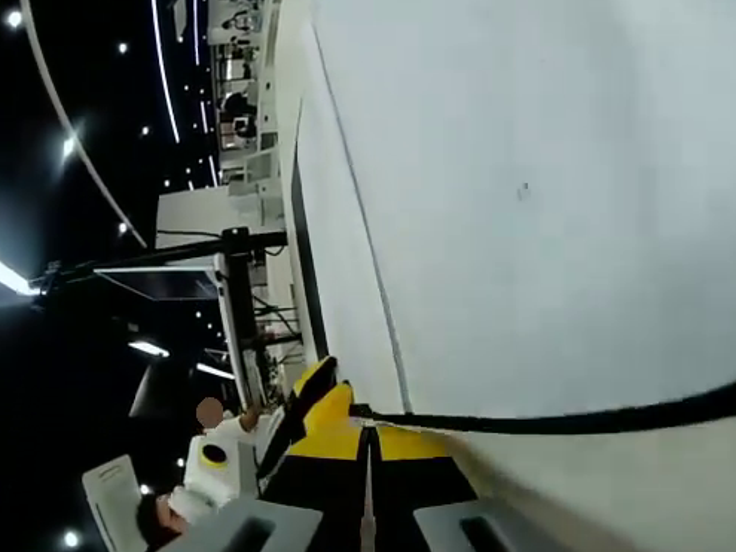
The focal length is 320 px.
What's the camera's distance to the point at column 317, row 204 in millimetres?
Answer:
Approx. 247 millimeters
how about the point at column 442, row 142, is it farther than 30 millimeters from the camera
Answer:
Yes
Where along the depth axis is the point at column 387, row 149, counting from the camera in millimetres?
Answer:
Approx. 95 millimeters
distance from camera to the point at column 246, row 110 in millimetres?
Answer:
Approx. 3734 millimeters
the depth at the point at column 400, row 122 in millimetres?
Answer:
Approx. 83 millimeters
How far is the point at column 134, row 228 from where the picture was taken in millimetres?
Answer:
Approx. 3406 millimeters
